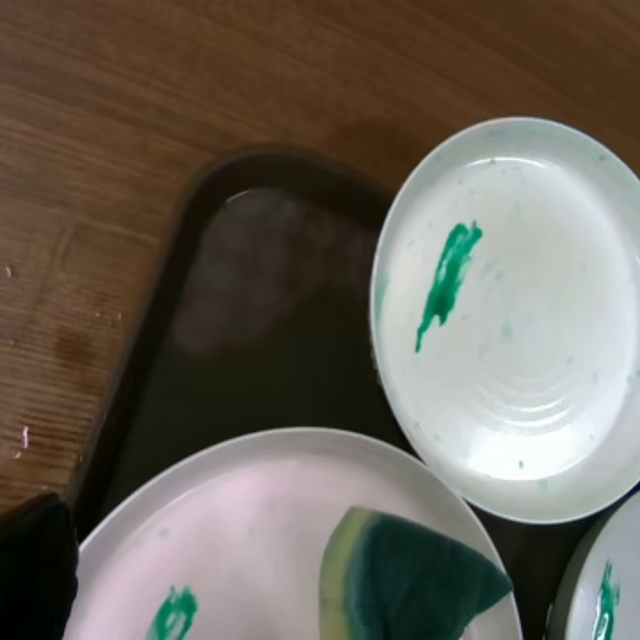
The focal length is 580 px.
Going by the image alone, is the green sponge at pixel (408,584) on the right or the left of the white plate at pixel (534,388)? left
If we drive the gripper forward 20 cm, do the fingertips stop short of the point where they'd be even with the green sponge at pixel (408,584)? no
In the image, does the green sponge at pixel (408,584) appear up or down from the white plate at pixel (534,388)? down
